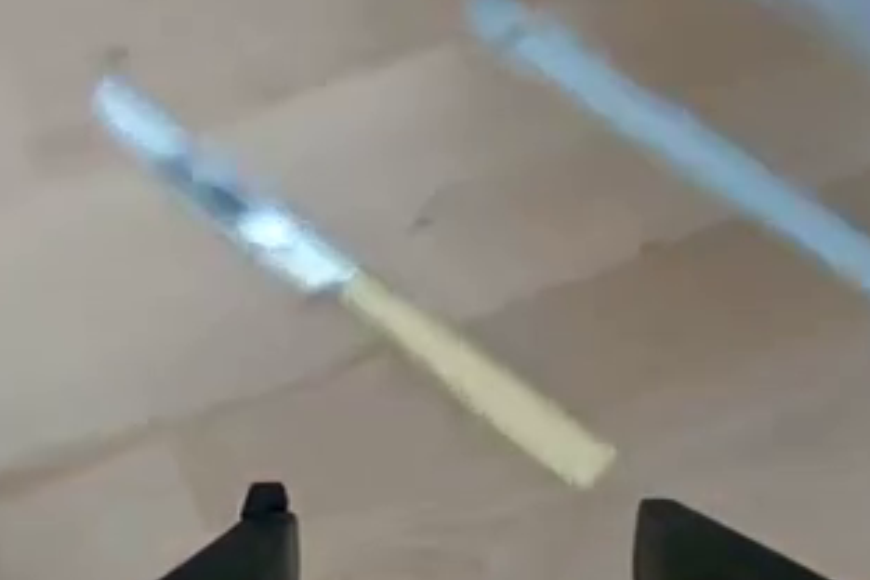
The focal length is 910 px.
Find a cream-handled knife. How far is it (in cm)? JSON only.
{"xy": [224, 199], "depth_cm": 31.2}
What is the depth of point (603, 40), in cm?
31.8
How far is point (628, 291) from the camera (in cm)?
32.6
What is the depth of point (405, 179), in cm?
31.6
